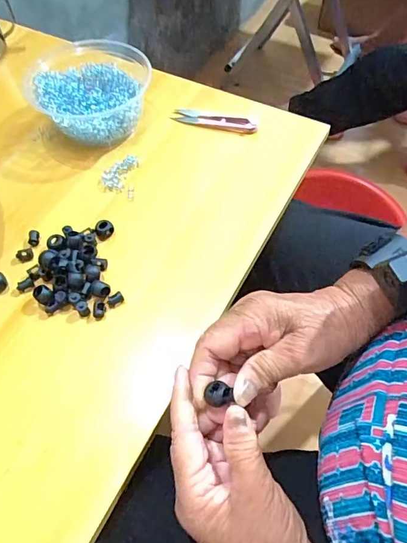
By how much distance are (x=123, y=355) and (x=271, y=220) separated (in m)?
0.21

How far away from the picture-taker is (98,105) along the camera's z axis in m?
0.47

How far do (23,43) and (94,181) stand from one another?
0.929 feet

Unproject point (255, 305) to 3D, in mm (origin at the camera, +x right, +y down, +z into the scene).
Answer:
(37, 24, 289)

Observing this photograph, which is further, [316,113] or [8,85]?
[316,113]

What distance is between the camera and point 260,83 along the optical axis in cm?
135.1

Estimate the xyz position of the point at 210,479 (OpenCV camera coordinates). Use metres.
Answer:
(0.004, 0.134, 0.267)

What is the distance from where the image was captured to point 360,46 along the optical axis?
130.7cm

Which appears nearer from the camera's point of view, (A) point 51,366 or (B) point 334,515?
(B) point 334,515

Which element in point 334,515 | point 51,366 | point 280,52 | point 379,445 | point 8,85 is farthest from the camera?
point 280,52

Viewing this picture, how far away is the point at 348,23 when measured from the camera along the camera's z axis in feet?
4.20

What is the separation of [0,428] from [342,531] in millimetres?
255

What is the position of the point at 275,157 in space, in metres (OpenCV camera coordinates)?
(0.082, -0.130, 0.474)

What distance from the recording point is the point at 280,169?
469mm

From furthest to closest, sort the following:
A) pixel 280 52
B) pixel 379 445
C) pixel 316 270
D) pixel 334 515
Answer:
pixel 280 52 > pixel 316 270 > pixel 334 515 > pixel 379 445

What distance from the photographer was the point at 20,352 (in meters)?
0.36

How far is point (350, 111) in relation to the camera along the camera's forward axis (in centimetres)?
96.2

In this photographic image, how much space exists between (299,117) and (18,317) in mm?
367

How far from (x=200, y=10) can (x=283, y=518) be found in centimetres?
132.1

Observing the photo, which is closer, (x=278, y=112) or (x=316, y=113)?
(x=278, y=112)

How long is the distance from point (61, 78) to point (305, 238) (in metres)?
0.32

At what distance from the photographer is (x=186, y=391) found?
28.8cm

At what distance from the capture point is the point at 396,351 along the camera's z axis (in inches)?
10.14
